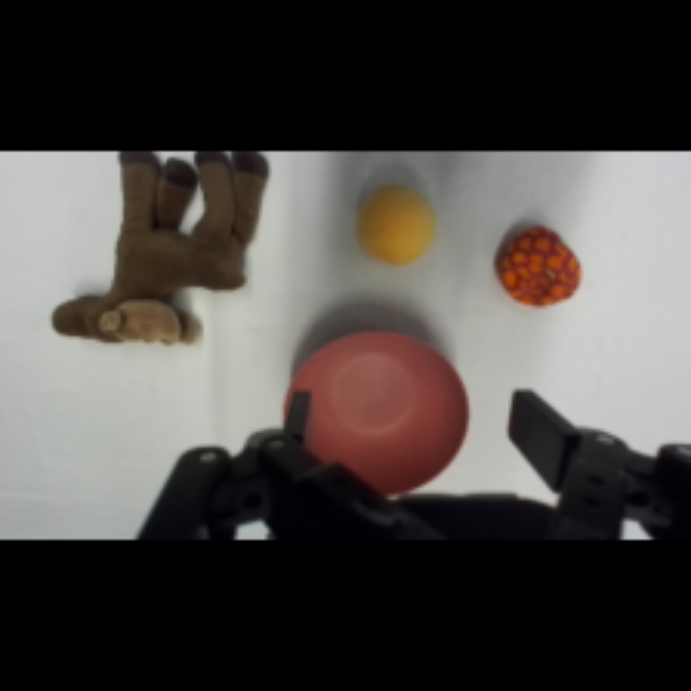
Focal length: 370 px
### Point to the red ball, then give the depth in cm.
column 538, row 266, 32.2 cm

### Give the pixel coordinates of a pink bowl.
column 377, row 408

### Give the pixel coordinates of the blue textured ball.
no blue textured ball in this image

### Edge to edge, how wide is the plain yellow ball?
~6.4 cm

